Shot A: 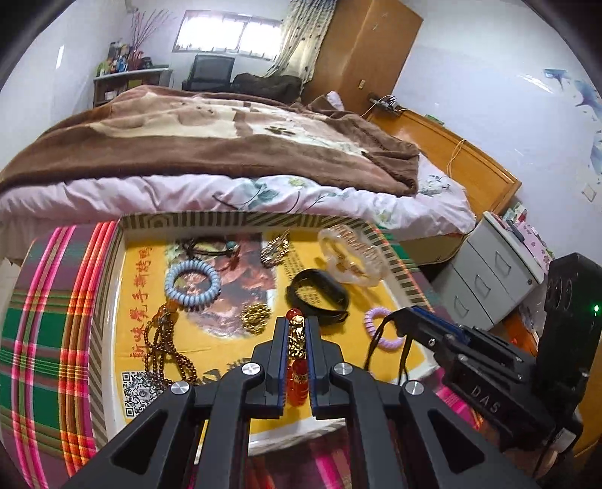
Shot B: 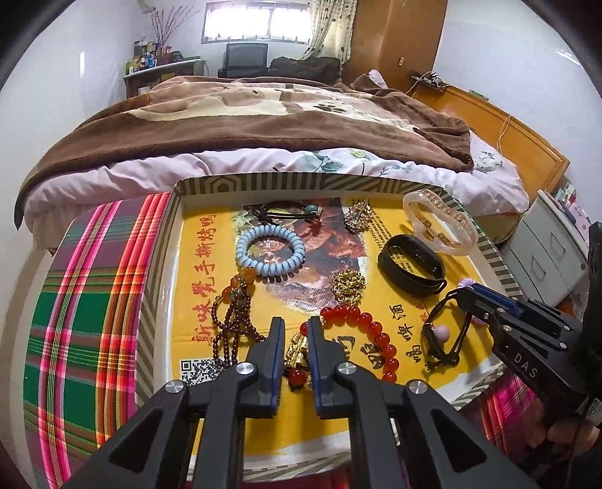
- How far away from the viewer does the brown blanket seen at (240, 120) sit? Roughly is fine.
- 532 millimetres
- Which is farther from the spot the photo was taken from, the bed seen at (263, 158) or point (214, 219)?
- the bed seen at (263, 158)
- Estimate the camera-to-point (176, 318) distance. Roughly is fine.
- 141 millimetres
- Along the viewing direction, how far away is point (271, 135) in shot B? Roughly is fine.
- 478 millimetres
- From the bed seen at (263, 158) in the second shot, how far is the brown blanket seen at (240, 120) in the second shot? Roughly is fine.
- 249 millimetres
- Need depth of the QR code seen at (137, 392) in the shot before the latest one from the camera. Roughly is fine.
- 122 millimetres
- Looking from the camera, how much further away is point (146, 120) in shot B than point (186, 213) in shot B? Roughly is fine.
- 247 millimetres
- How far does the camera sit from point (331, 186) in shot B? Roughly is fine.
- 237 millimetres
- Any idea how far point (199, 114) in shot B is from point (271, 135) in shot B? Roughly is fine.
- 288 millimetres
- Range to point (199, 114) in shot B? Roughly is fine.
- 544 millimetres
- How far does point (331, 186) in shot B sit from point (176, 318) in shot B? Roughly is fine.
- 195 millimetres
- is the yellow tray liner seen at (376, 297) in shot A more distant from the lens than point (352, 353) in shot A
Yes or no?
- yes
